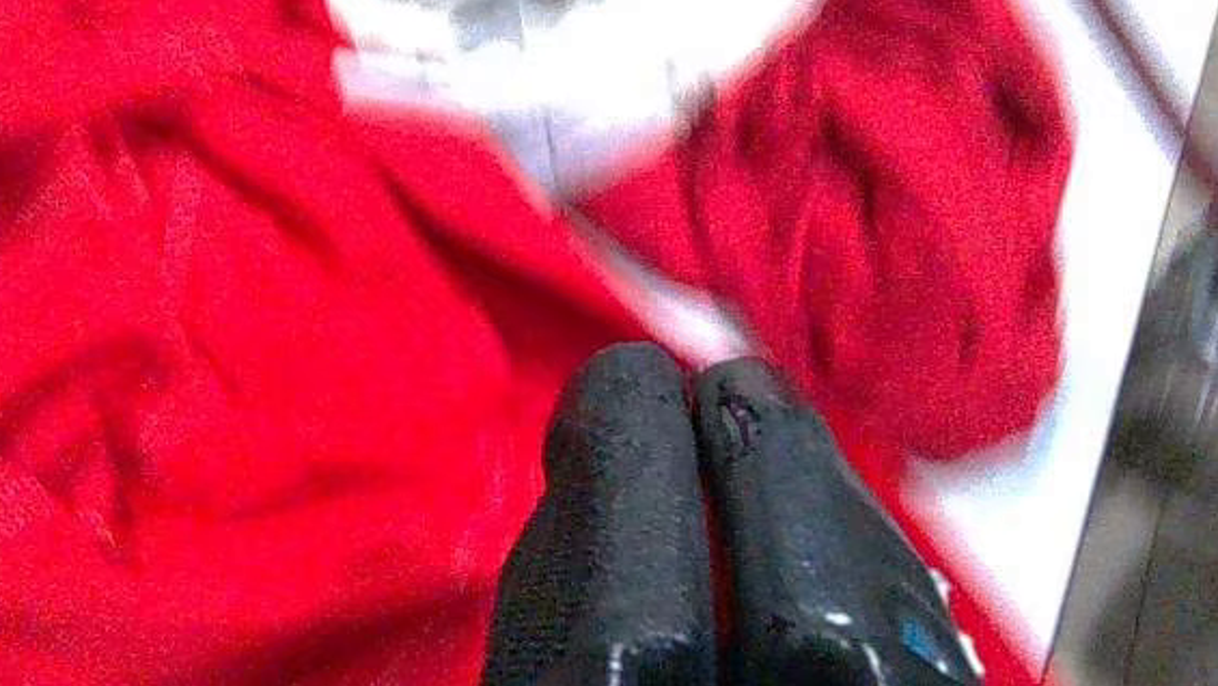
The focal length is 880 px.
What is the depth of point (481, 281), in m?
0.210
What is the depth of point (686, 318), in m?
0.252
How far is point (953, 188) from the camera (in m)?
0.268
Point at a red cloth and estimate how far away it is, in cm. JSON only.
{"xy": [861, 195], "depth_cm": 26.7}
